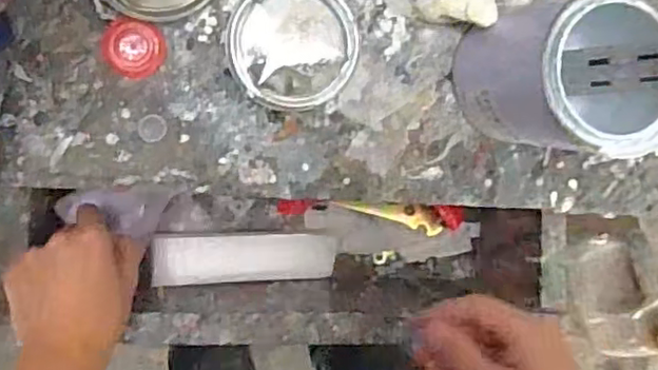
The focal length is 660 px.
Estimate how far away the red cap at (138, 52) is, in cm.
47.3
